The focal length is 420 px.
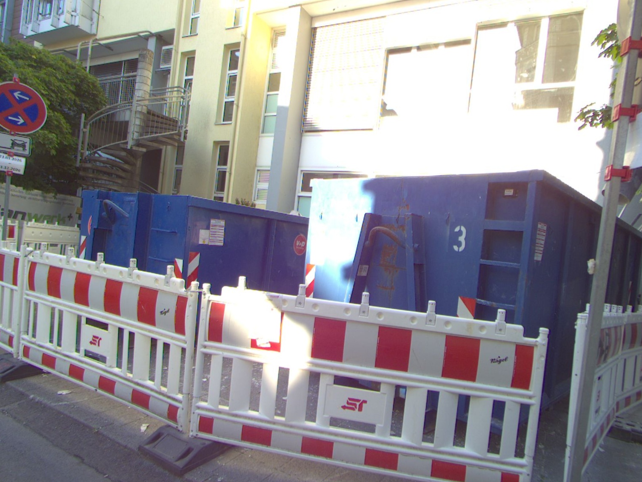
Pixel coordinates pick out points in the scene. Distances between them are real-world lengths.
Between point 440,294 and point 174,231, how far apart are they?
9.53 feet

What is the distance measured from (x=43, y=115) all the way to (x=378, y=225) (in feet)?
15.1

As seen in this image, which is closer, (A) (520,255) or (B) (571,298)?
(A) (520,255)

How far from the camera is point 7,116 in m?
5.28

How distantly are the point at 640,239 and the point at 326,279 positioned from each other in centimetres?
532

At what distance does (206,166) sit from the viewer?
13003mm

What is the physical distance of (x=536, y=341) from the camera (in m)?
3.32

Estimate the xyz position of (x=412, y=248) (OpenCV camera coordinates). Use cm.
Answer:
(77, 6, 350)

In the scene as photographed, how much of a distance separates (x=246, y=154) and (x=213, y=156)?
3.46 ft

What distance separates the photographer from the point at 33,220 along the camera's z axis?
1095 centimetres

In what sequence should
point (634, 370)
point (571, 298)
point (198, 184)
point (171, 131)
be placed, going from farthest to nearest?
1. point (198, 184)
2. point (171, 131)
3. point (634, 370)
4. point (571, 298)

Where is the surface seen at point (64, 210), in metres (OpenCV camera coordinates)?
(-7.21, -0.81, 12.05)

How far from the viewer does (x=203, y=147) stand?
43.2ft

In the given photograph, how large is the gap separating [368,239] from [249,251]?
1.97m

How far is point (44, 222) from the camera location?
11.3 meters

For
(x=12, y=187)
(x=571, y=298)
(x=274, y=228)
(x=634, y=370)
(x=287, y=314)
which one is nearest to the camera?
(x=571, y=298)

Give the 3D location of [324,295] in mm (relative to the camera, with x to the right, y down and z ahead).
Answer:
(35, 550, 4403)

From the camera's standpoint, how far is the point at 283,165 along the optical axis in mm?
11806

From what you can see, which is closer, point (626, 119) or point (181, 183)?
point (626, 119)

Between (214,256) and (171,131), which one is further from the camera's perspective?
(171,131)

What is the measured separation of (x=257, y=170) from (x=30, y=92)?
799cm

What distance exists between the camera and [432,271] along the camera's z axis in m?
3.55

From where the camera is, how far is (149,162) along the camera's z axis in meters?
15.0
